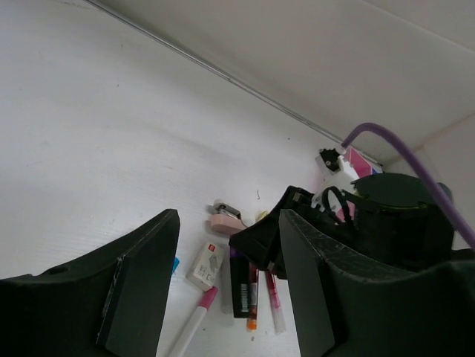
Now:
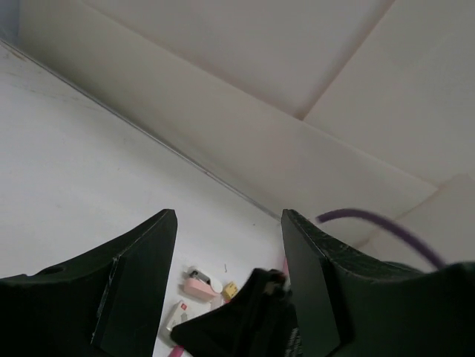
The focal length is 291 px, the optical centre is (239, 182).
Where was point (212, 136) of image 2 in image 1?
[233, 30]
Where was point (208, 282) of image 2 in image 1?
[239, 217]
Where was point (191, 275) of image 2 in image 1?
[218, 210]
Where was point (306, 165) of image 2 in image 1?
[355, 60]
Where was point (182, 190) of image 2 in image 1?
[202, 106]
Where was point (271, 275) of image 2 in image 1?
moved
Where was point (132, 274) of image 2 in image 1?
on the gripper
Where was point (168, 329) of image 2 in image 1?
[196, 276]
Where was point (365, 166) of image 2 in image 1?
[434, 55]
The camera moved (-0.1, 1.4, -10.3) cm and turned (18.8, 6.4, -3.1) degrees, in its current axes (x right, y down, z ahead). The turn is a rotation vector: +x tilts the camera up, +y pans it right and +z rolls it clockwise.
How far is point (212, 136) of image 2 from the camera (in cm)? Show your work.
Same point in image 1: (233, 30)
Lens distortion: small
Without the rotation = (233, 30) rotated by (-18.8, -6.4, 3.1) degrees = (207, 136)
Disparity in x = 207 − 212 = -5 px, too small to triangulate
Depth by eye ≈ 74.1 cm
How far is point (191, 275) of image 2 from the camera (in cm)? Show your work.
Same point in image 1: (218, 210)
Lens distortion: small
Without the rotation = (218, 210) rotated by (-18.8, -6.4, 3.1) degrees = (177, 312)
Disparity in y = 312 − 275 = 37 px
Pixels from centre = 312 − 182 = 130 px
Depth = (focal length × move down − pixels from centre × move ahead) / disparity = (291 × 1.4 − 130 × (-10.3)) / 37 = (407.4 − (-1339)) / 37 = 1746.4 / 37 = 47.2 cm
